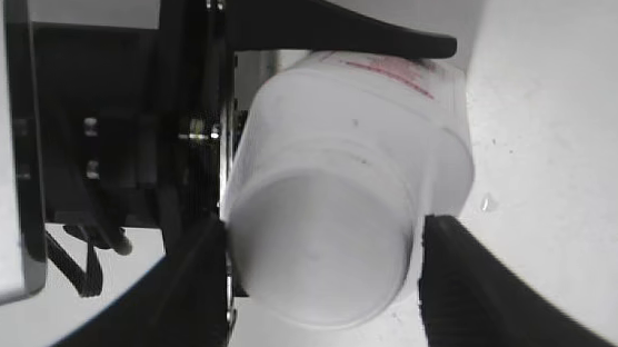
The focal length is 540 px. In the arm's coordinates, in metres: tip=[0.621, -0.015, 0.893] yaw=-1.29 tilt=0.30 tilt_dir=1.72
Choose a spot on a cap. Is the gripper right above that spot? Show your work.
Cap: pixel (318, 241)
Spot straight below the gripper: (326, 257)
Gap right in the image ~ 0.001 m
Gap up in the image ~ 0.011 m
Image right, in the arm's axes = (cos(yaw), sin(yaw)) = (cos(-1.29), sin(-1.29)) = (0.277, -0.961)
Image up, in the arm's axes = (-sin(yaw), cos(yaw)) = (0.961, 0.277)
Move = gap right * image right + gap up * image up = 0.001 * (0.277, -0.961) + 0.011 * (0.961, 0.277) = (0.011, 0.002) m
Goal = tip + move = (0.621, -0.015) + (0.011, 0.002) = (0.632, -0.013) m
Distance to move = sqrt(0.011**2 + 0.002**2) = 0.011 m
Lined up (within 0.02 m)? 0.011 < 0.02, so yes
